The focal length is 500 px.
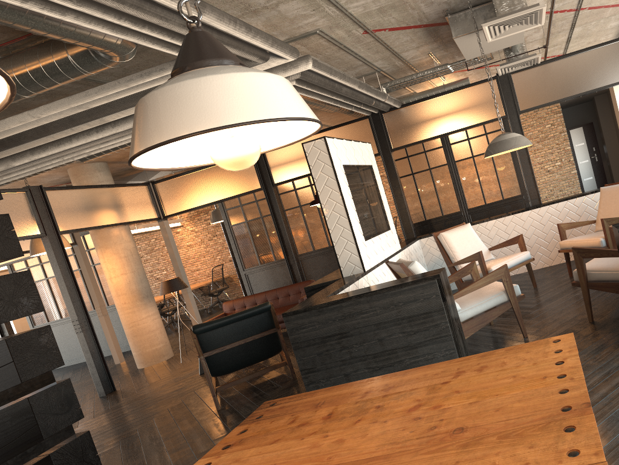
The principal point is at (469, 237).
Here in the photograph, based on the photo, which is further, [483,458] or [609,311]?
[609,311]

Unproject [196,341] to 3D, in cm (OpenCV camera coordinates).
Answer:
(-243, 92, 449)

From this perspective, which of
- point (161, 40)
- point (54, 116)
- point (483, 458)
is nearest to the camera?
point (483, 458)

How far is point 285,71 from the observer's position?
174 inches

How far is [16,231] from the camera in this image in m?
5.87

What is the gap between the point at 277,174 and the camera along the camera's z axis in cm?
783

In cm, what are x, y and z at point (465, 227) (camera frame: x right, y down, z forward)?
(-4, -12, 609)

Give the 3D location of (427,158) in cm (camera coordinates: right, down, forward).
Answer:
(-72, -135, 855)

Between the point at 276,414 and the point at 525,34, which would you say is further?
the point at 525,34

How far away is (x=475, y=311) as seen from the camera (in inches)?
161

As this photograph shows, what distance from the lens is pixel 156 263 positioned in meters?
13.6

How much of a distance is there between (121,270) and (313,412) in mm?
7426

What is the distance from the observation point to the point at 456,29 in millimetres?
5265

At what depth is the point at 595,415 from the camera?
105 inches

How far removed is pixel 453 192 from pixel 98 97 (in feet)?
17.9

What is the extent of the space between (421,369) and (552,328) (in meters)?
2.66

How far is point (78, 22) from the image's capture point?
265 cm

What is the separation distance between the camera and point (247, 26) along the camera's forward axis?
11.0ft

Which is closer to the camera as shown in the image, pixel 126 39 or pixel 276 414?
pixel 276 414

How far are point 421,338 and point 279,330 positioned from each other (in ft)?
6.68

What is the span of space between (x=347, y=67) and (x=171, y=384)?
14.3 ft

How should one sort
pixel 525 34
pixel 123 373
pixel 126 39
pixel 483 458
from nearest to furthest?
pixel 483 458 < pixel 126 39 < pixel 525 34 < pixel 123 373

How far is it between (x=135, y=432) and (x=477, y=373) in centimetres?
450
